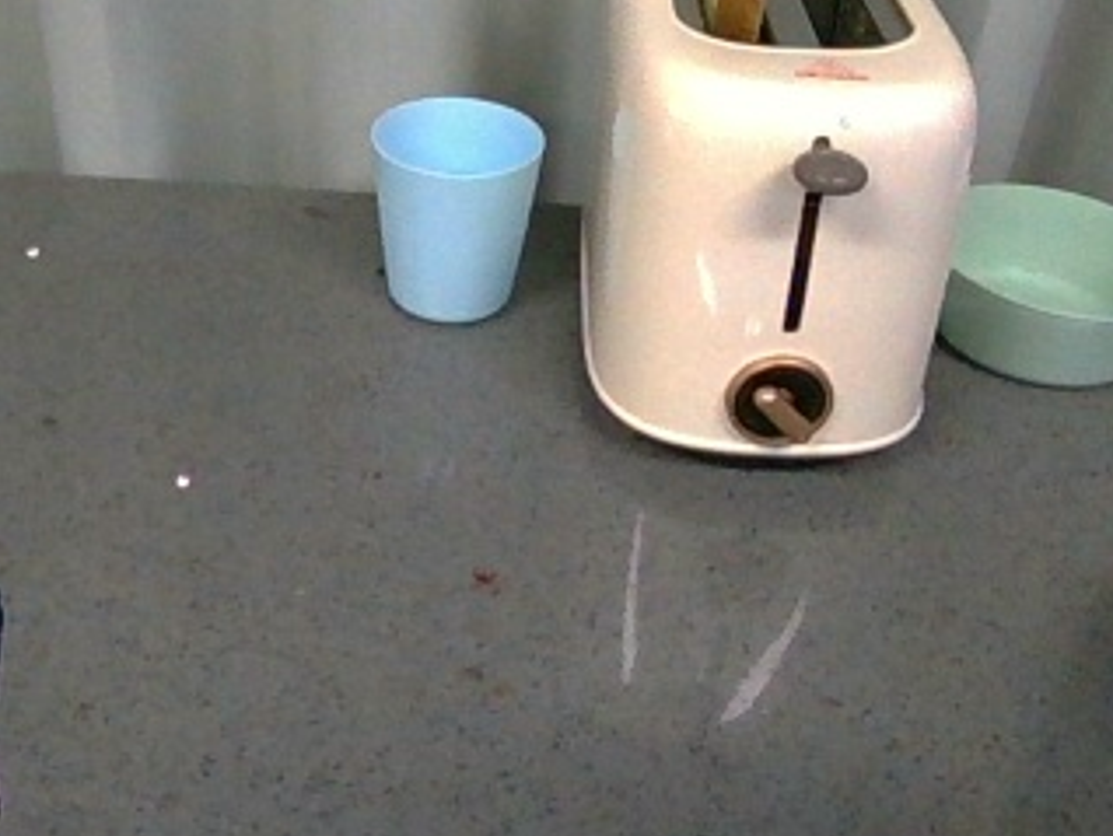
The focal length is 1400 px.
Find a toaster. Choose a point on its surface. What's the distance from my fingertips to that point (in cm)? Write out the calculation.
Where the fingertips would meet: at (566, 590), depth ≈ 10.2 cm
Toaster: at (782, 173), depth ≈ 48.0 cm
Forward = object depth - fingertip depth = 48.0 - 10.2 = 37.8 cm
Right of the fingertips ≈ 10.7 cm
Down from the fingertips ≈ -6.4 cm
Straight-line distance = √(forward² + right² + down²) = √(37.8² + 10.7² + (-6.4)²) = 39.8 cm
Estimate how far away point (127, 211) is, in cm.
72.9
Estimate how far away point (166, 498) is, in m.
0.531
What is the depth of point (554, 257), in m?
0.697
